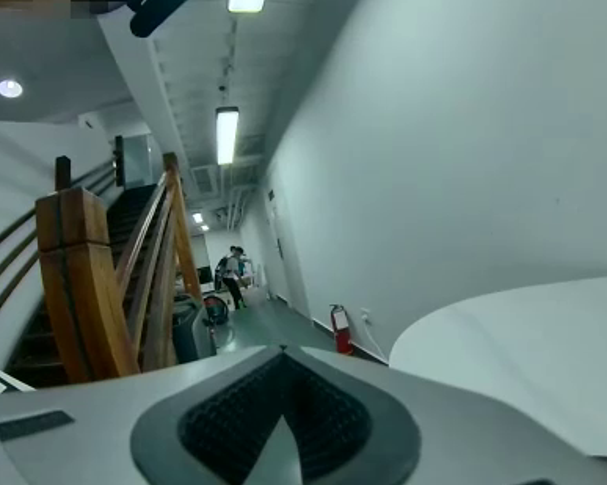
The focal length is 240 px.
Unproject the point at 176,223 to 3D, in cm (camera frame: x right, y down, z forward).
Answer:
(-138.0, -20.0, 237.2)

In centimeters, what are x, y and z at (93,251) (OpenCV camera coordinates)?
(-51.6, 2.7, 46.4)

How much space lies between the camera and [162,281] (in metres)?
1.258

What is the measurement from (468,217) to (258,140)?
3010 millimetres

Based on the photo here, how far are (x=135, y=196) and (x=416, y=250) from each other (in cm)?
470.7

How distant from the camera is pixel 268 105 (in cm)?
238.5

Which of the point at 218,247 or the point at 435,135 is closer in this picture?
the point at 435,135

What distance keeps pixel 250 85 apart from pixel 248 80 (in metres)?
0.080

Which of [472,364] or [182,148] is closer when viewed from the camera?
[472,364]

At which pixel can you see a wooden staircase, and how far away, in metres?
(98, 278), 0.464 metres

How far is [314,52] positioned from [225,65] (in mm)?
758

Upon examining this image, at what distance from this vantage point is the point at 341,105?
4.317 feet

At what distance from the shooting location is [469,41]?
1.724ft

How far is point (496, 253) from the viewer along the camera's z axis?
0.682 m

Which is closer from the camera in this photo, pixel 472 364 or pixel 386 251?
pixel 472 364

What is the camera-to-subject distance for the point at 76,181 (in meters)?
2.443

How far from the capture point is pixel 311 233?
7.546 ft

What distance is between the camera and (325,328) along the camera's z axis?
251.9cm
